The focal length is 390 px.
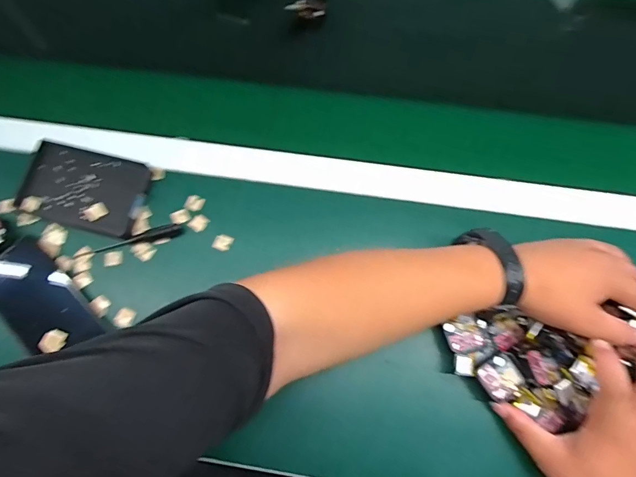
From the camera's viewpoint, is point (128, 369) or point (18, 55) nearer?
point (128, 369)

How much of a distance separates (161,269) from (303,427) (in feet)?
0.81

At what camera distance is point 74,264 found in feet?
1.35

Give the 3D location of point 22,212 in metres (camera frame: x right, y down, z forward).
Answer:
(-0.343, -0.030, 0.420)

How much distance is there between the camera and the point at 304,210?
1.813 feet

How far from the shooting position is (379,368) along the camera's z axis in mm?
463

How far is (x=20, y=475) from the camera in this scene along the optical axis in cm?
15.6

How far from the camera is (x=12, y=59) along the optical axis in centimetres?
90.2

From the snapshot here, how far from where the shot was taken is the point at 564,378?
392mm

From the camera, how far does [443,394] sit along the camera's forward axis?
1.466ft

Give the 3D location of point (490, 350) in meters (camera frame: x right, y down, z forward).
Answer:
(0.169, 0.111, 0.405)

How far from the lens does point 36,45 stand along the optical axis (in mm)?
997

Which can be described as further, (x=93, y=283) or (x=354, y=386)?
(x=354, y=386)

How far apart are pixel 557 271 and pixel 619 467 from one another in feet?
0.55

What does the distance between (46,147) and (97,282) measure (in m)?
0.17

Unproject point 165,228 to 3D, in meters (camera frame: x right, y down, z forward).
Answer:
(-0.171, -0.011, 0.421)

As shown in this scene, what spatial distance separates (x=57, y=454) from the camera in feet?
0.55

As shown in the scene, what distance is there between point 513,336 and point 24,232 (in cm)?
54.1

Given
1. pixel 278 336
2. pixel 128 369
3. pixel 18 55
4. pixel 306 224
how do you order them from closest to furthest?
pixel 128 369, pixel 278 336, pixel 306 224, pixel 18 55

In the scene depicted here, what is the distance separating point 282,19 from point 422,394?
2.613ft

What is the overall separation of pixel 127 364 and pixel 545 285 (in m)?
0.34

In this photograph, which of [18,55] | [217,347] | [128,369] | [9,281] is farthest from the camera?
[18,55]
